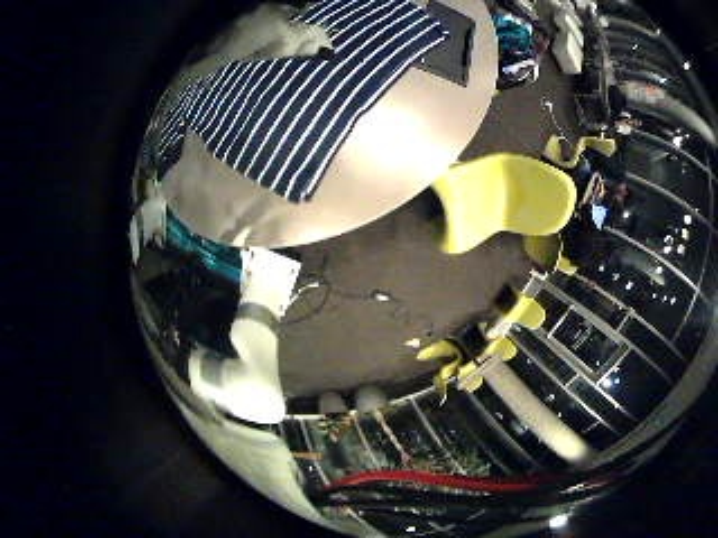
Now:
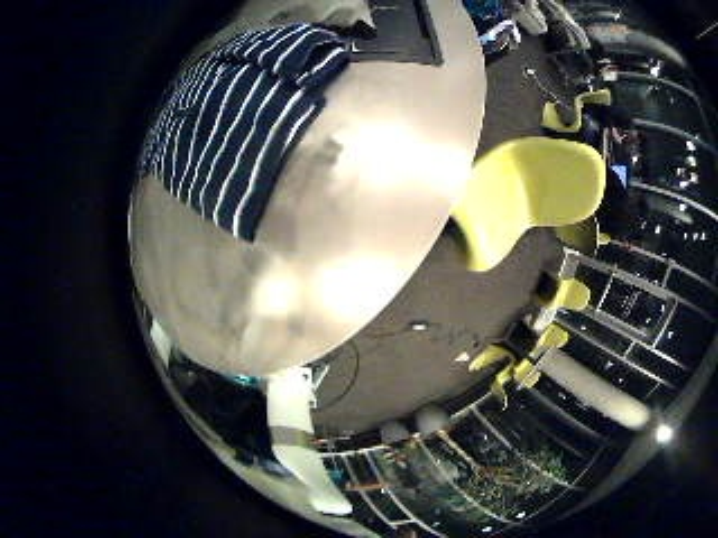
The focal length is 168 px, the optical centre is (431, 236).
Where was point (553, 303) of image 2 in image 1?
[508, 316]
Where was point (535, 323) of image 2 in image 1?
[488, 331]
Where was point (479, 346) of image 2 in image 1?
[431, 336]
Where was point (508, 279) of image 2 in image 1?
[473, 280]
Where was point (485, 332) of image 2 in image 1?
[441, 325]
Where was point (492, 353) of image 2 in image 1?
[442, 347]
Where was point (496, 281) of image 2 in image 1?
[463, 278]
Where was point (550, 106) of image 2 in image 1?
[555, 139]
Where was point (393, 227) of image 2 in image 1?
[409, 164]
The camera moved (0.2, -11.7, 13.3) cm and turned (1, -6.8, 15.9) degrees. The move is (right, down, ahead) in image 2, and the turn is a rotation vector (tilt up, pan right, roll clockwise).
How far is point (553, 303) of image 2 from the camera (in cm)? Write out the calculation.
In image 1: (508, 316)
Lens distortion: too large to triangulate
Estimated depth ≈ 197.0 cm
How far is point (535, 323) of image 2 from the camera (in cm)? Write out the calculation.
In image 1: (488, 331)
Lens distortion: too large to triangulate
Estimated depth ≈ 277.7 cm
